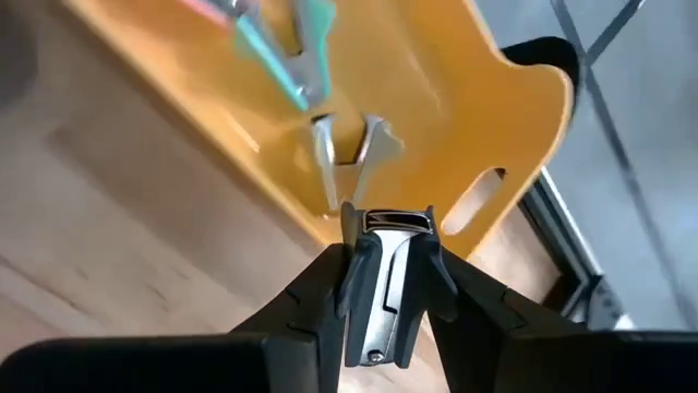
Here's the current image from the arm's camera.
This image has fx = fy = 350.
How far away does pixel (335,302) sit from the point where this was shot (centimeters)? The depth is 7.6 centimeters.
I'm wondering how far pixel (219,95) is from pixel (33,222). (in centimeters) Just about 9.8 centimeters.
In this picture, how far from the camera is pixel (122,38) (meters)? Estimated at 0.154 meters.
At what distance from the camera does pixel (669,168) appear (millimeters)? Looks like 1648 millimeters.
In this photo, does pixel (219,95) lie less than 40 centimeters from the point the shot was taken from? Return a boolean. True
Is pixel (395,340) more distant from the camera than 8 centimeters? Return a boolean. True
